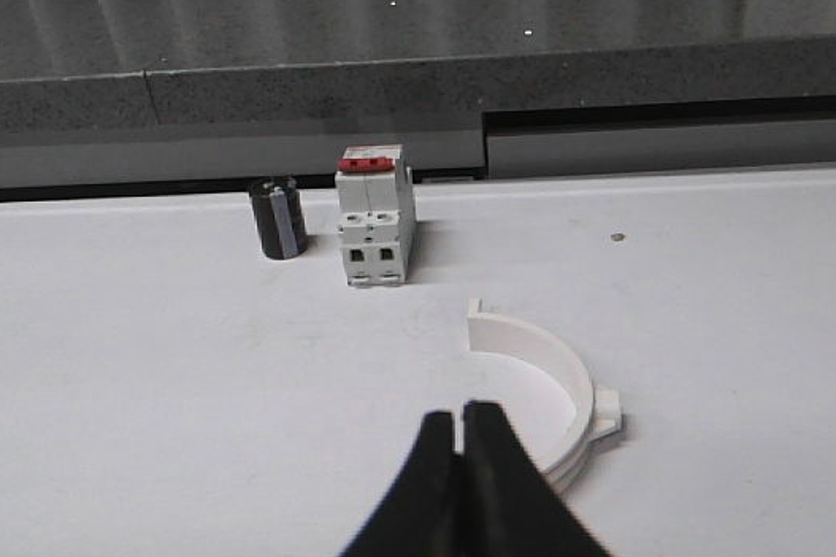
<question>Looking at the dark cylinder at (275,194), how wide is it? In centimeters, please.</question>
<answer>2.9 cm</answer>
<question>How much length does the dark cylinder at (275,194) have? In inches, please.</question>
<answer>2.1 in</answer>
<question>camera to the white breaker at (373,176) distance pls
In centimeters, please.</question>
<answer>44.7 cm</answer>
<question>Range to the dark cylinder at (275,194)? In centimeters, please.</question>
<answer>48.3 cm</answer>
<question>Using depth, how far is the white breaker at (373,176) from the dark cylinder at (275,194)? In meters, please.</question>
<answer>0.074 m</answer>
